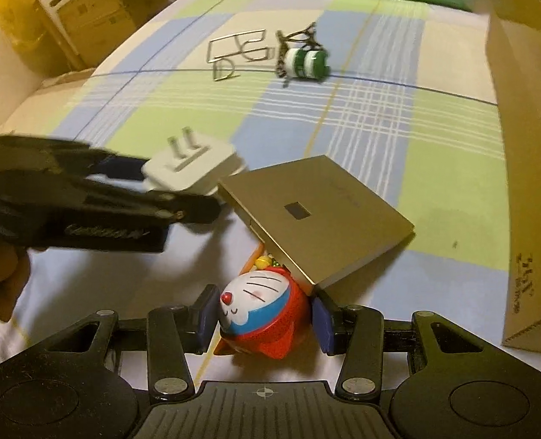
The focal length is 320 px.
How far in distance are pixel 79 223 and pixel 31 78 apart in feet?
5.77

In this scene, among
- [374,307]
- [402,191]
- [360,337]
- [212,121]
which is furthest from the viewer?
[212,121]

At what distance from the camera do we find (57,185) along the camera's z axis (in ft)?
0.39

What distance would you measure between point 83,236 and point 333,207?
11.9 centimetres

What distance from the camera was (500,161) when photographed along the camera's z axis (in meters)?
0.20

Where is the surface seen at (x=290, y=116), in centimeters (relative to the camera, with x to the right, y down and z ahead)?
(1.8, -9.2, 27.5)

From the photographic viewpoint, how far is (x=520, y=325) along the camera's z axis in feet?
0.40

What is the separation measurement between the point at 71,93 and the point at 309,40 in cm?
119.1

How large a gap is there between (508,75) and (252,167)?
234mm

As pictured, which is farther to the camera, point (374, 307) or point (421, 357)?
point (374, 307)

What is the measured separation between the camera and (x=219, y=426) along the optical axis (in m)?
0.05

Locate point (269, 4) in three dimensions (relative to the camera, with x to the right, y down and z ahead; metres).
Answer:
(0.000, -0.351, 0.440)

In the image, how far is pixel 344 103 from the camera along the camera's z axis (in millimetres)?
271

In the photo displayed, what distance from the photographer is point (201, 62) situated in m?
0.37

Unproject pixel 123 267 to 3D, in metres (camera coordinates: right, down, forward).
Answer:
(-0.110, 0.036, 0.222)

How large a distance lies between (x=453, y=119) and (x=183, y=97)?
0.28m

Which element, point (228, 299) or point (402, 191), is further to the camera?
point (402, 191)

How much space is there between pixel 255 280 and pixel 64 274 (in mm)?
200

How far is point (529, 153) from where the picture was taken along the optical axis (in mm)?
150

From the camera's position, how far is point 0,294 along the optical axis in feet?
0.42

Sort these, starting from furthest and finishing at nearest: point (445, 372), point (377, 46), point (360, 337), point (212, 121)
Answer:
point (377, 46), point (212, 121), point (360, 337), point (445, 372)

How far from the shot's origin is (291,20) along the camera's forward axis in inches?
15.32

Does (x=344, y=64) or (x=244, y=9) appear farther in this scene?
(x=244, y=9)
